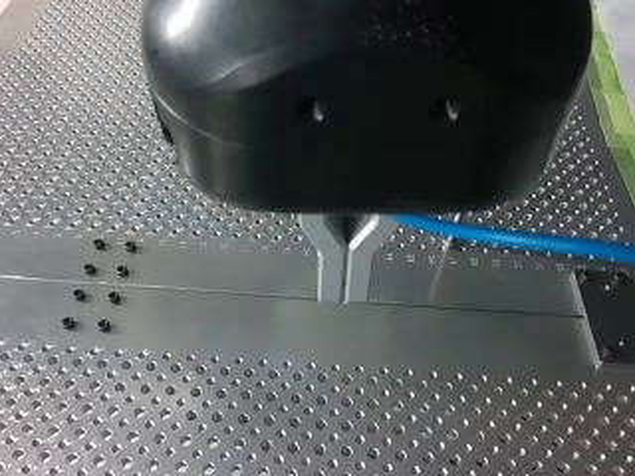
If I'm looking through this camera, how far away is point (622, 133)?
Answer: 0.714 m
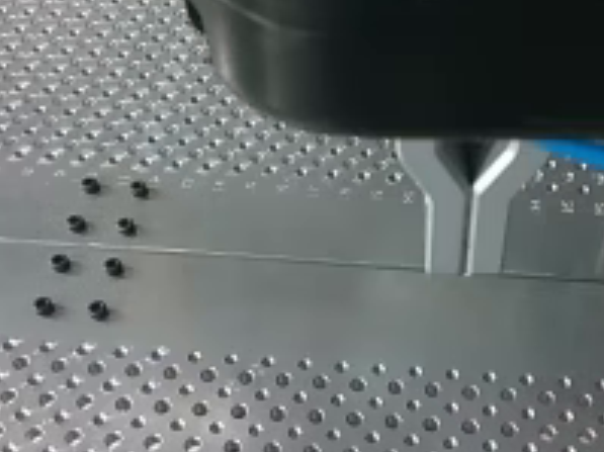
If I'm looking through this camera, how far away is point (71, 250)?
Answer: 0.558 m
